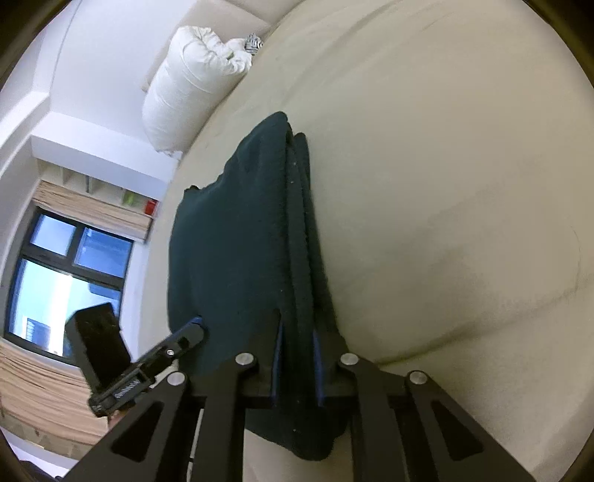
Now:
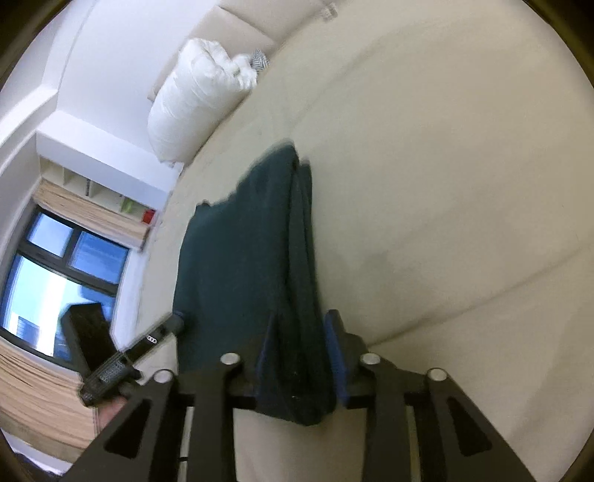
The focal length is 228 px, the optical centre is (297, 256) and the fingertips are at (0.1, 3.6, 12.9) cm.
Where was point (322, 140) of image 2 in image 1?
[319, 114]
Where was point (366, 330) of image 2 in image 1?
[381, 344]
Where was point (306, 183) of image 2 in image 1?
[303, 159]
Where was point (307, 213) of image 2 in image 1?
[307, 194]
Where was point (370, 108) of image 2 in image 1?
[371, 75]
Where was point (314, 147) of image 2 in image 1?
[310, 121]
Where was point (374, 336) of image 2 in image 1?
[392, 352]
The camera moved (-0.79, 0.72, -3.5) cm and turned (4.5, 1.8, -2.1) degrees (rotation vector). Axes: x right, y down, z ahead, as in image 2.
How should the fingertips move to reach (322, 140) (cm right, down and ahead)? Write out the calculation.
In image 1: (319, 114)
Lens distortion: too large to triangulate
Depth ≈ 26.9 cm
Right of the camera ≈ 3.2 cm
Down from the camera ≈ -15.1 cm
From the fingertips = (right, down, depth) − fingertips = (3.2, -15.1, 26.9) − (0.1, 3.6, 12.9) = (3.1, -18.7, 14.0) cm
Between the fingers? no
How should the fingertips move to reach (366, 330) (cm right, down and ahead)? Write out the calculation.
In image 1: (381, 344)
Lens distortion: large, but it has little effect on this depth
Without the rotation = (381, 344) rotated by (-4.5, -1.8, 2.1) degrees = (372, 367)
Shift in y = 367 − 330 = 37 px
Pixels from centre = 367 − 256 = 111 px
Depth = (focal length × move down − pixels from centre × move ahead) / shift = (228 × 0.72 − 111 × (-3.5)) / 37 = (164.16 − (-388.5)) / 37 = 552.66 / 37 = 14.9 cm
Right of the camera ≈ 4.9 cm
Down from the camera ≈ 5.2 cm
From the fingertips = (right, down, depth) − fingertips = (4.9, 5.2, 14.9) − (0.1, 3.6, 12.9) = (4.8, 1.6, 2.0) cm
Between the fingers? no
